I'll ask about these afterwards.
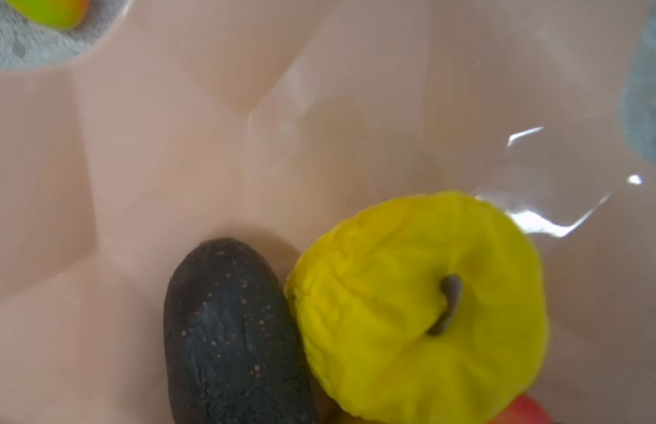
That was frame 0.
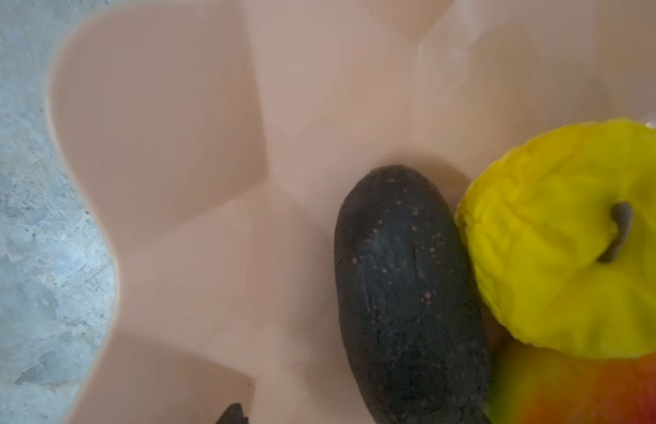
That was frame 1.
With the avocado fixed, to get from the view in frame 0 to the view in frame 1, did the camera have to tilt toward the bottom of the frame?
yes
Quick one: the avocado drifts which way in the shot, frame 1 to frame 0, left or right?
left
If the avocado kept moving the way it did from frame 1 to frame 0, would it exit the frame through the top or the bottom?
the bottom
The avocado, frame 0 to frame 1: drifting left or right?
right
